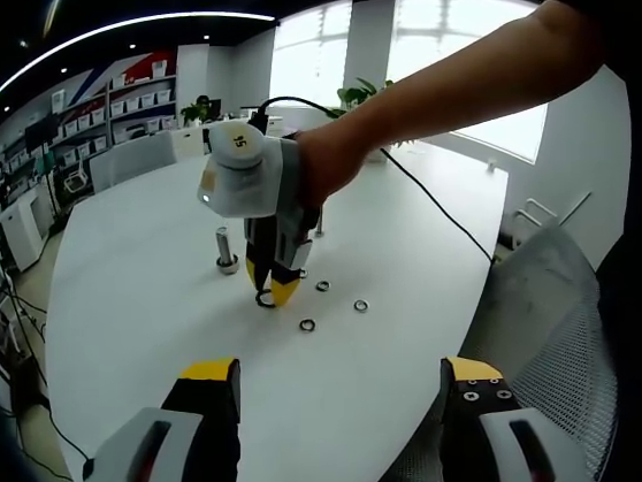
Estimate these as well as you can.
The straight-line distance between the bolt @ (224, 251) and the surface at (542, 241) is 49.1cm.
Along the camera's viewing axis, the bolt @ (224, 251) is 32.3cm out.
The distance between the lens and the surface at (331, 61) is 274.5cm.
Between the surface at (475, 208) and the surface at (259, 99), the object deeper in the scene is the surface at (259, 99).
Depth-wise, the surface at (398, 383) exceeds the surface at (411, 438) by 5.3cm.
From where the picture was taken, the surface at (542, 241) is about 27.0cm away.
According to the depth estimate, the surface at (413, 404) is 18.5cm from the camera.
